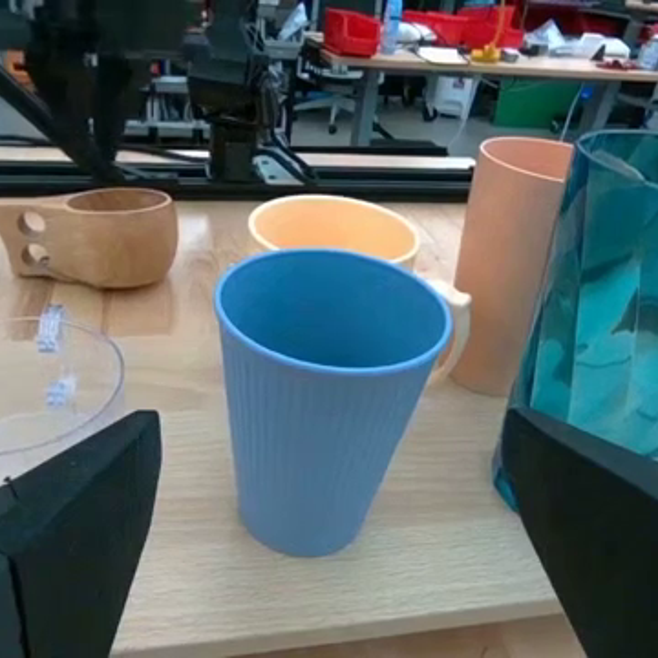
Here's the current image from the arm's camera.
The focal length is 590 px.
Q: With only the camera's flash lighting them and equally reflective surfaces, which should I tell someone will look brighter, the tan mug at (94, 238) or the blue cup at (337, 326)?
A: the blue cup
Q: Tallying items from right to left across the image, does the blue cup get tallied before the tan mug?
A: yes
Q: Filling the blank in 'the tan mug is to the ___ of the blue cup', which word makes it false, left or right?
A: right
